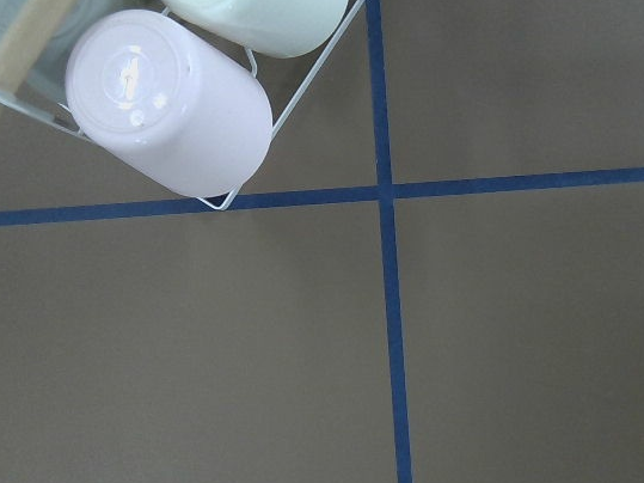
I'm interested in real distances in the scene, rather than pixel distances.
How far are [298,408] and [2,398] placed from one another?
0.207 metres

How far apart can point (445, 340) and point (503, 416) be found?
2.61 inches

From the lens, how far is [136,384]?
0.388 m

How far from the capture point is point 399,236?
1.251 feet

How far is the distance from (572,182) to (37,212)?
370mm

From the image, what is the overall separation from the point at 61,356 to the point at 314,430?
184 millimetres

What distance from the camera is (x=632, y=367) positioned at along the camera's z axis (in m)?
0.376

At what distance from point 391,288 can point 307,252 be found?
6.3 centimetres

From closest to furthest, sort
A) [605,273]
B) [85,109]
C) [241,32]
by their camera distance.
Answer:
[85,109] < [241,32] < [605,273]

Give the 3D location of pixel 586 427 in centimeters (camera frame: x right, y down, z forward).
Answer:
(18.1, 12.8, 37.7)

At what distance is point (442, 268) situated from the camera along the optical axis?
38.0cm

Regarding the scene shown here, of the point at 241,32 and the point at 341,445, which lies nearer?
the point at 241,32

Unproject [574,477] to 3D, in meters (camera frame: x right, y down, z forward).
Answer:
(0.174, 0.163, 0.378)

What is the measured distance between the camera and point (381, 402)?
0.383 m

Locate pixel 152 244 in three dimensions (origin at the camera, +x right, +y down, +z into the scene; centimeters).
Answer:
(-11.7, 0.2, 38.7)

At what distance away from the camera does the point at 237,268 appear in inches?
15.17

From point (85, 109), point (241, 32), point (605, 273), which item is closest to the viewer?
point (85, 109)

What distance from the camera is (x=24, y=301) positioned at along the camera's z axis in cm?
39.1

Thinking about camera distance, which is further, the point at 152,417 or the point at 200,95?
the point at 152,417

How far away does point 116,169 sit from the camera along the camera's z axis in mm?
388

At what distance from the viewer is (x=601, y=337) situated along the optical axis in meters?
0.376

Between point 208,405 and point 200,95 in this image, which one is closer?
point 200,95

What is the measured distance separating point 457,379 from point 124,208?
0.258 metres
